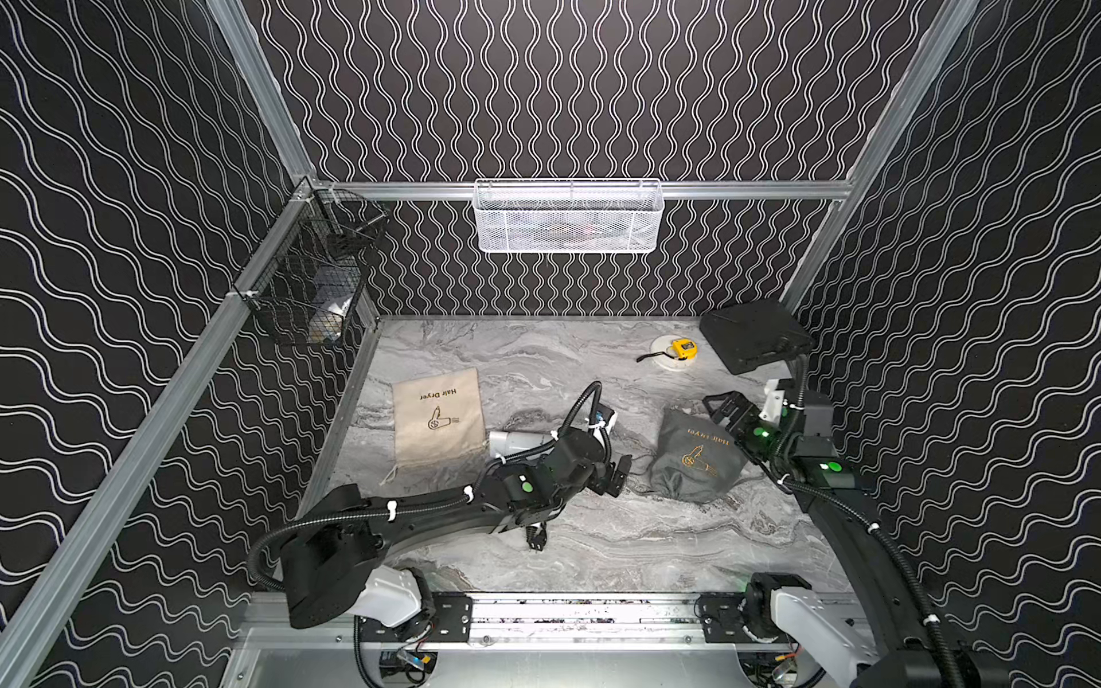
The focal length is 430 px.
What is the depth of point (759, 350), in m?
1.086
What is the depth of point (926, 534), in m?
0.757
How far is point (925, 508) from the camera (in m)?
0.758
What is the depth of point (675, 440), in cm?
96.5
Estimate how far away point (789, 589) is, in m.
0.648
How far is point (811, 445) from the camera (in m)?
0.602
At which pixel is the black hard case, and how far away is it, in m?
(740, 336), 1.132 m
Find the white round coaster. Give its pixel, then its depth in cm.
(663, 343), 116.8 cm
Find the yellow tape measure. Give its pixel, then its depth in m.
(686, 348), 1.126 m
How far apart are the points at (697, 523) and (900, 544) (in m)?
0.379
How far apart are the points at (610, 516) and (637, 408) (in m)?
0.277
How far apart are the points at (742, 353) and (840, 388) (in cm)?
22.5
